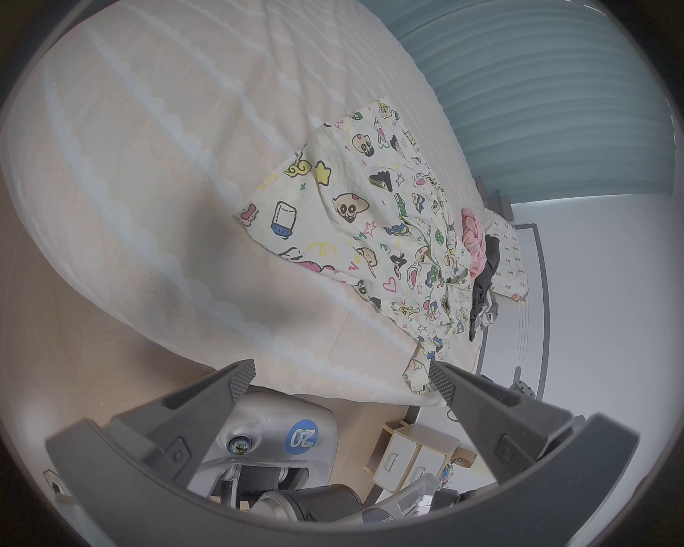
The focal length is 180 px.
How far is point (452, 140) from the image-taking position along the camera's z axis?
783mm

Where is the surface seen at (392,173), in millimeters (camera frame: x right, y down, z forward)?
(87, -170, 283)

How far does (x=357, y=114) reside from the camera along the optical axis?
0.234m

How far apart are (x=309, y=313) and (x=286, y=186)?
0.127 m

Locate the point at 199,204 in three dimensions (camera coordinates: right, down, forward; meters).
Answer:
(-0.108, -0.053, 0.114)

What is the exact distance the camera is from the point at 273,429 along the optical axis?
0.303 meters

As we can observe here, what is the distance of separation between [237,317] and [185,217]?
0.087 metres

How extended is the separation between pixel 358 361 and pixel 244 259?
18.3 centimetres

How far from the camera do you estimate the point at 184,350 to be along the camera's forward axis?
0.122m

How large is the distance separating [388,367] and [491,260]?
82.0cm

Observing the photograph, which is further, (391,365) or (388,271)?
(391,365)

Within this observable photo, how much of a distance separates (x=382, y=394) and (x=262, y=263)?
28.3cm

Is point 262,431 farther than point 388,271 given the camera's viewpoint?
Yes

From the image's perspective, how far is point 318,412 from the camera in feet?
1.316

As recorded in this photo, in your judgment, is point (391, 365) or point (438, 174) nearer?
point (391, 365)

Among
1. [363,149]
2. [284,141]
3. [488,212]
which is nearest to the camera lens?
[284,141]

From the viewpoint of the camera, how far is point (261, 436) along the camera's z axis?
11.21 inches

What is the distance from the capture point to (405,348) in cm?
30.4

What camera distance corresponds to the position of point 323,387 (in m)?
0.206

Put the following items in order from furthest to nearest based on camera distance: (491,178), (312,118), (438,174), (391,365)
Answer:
(491,178) > (438,174) > (391,365) > (312,118)

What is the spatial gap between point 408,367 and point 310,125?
41.2 cm

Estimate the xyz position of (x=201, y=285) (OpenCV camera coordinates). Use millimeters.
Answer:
(-104, 9, 117)

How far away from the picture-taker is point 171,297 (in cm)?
10.4
